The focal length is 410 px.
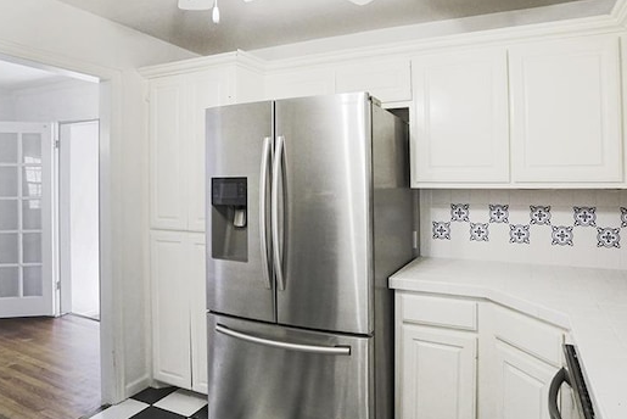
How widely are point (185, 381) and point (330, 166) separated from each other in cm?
167

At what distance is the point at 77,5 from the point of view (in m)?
2.33

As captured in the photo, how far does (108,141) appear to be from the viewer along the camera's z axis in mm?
2533

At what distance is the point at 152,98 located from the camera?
2.63 metres

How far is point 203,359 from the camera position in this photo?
2.45 metres

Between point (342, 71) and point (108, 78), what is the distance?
55.3 inches

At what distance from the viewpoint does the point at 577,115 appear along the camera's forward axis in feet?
5.91

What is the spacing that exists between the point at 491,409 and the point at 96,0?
2799mm

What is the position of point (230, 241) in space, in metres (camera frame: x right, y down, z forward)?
(-0.41, 0.16, 2.07)

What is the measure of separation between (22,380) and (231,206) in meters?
2.10

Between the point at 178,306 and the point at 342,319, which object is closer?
the point at 342,319

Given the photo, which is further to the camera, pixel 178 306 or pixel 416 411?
pixel 178 306

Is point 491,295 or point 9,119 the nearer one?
point 491,295

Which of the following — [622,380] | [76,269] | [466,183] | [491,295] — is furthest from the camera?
[76,269]

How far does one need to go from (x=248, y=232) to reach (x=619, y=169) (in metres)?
1.68

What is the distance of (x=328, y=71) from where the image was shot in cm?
235

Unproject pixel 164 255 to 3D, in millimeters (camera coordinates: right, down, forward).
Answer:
(-914, 280, 2609)

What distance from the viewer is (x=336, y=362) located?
1759 mm

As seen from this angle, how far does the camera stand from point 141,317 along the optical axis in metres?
2.70

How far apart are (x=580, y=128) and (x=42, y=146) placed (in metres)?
4.66

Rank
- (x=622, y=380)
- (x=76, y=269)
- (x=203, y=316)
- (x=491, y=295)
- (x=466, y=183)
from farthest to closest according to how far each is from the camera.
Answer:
(x=76, y=269) → (x=203, y=316) → (x=466, y=183) → (x=491, y=295) → (x=622, y=380)

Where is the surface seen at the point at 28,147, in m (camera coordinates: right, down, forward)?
(-2.87, -0.62, 4.30)

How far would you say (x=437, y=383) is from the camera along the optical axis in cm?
181
